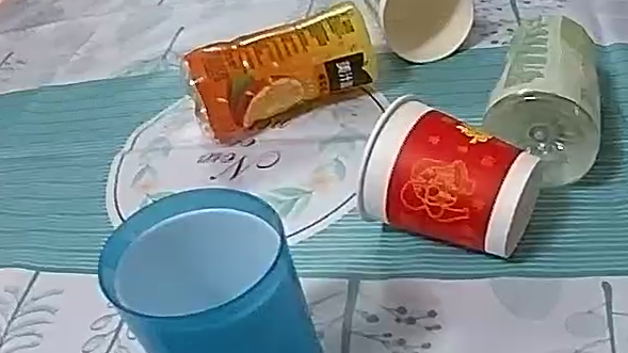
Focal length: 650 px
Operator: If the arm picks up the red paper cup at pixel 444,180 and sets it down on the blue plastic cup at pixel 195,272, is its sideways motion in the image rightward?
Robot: No
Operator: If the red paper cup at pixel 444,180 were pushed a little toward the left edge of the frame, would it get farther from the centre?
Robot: No
